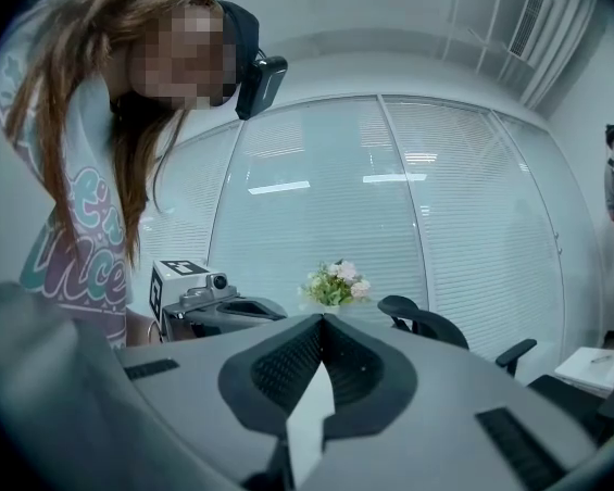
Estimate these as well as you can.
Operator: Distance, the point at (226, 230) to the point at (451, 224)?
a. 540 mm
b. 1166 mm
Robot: b
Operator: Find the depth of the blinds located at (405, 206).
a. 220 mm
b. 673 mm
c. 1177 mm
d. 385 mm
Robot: b
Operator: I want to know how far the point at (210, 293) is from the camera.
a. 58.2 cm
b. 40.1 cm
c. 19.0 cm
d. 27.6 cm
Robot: c
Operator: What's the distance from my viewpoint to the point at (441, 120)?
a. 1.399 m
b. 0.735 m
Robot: b
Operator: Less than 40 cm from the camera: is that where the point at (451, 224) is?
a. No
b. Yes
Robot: a
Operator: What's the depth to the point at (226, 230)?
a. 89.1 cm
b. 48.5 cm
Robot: a
